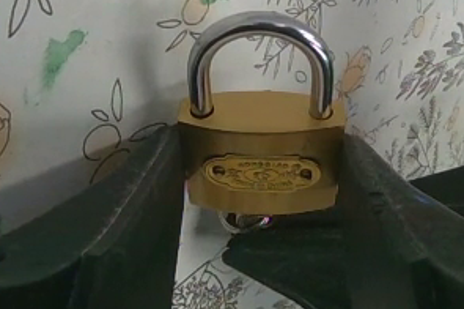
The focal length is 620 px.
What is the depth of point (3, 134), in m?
0.11
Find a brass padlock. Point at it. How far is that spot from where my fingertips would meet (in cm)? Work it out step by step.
Where the fingertips would meet: pixel (260, 146), depth ≈ 14.9 cm
Brass padlock: pixel (263, 148), depth ≈ 13.2 cm
Ahead = object depth - fingertip depth = 13.2 - 14.9 = -1.7 cm
Right of the fingertips ≈ 0.1 cm
Down from the fingertips ≈ -0.2 cm
Straight-line distance = √(ahead² + right² + down²) = √((-1.7)² + 0.1² + (-0.2)²) = 1.7 cm
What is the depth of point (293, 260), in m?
0.16
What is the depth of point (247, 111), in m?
0.14
